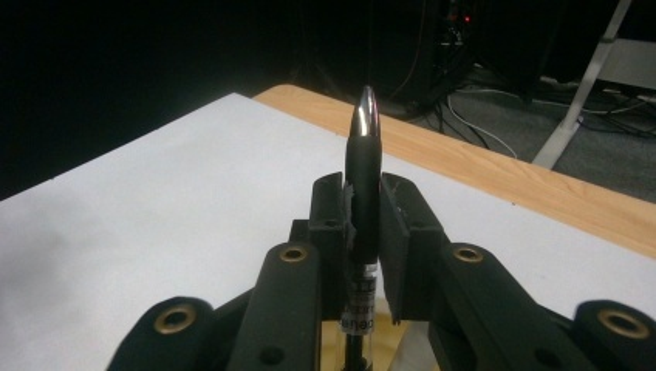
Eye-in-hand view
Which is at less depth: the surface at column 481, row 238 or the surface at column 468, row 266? the surface at column 468, row 266
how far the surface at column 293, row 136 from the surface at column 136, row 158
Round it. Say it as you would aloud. eighteen centimetres
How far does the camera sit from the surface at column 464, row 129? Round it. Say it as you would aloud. one hundred fifty-three centimetres
